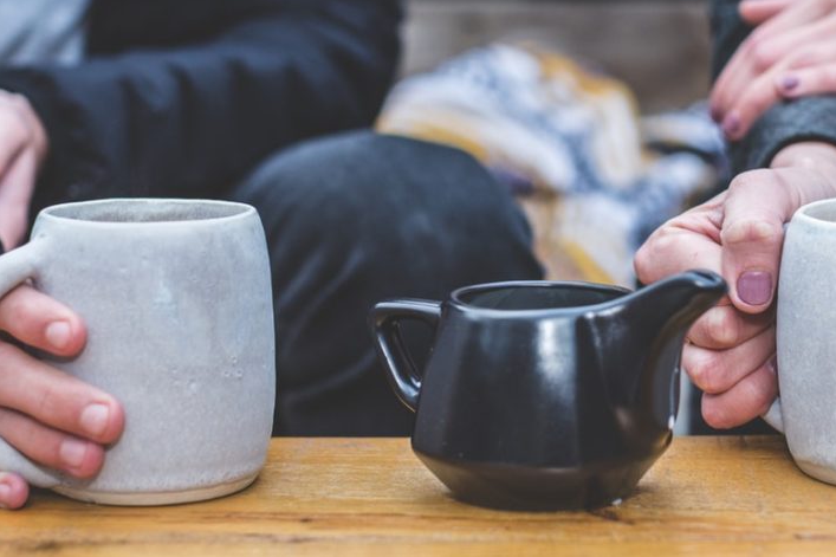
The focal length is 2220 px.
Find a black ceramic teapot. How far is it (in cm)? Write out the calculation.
Pixel: (546, 384)
Edges: (404, 403), (679, 360)
Size in pixels = sqrt((679 - 404)**2 + (403 - 360)**2) = 278 px
Actual size ~ 9.4 cm
Distance from the camera = focal length * actual size / size in pixels = 2220 * 9.4 / 278 = 75.1 cm
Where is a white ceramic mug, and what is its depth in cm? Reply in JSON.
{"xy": [141, 343], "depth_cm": 76.6}
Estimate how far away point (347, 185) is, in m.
1.134
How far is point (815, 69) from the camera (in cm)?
110.3
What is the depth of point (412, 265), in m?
1.116
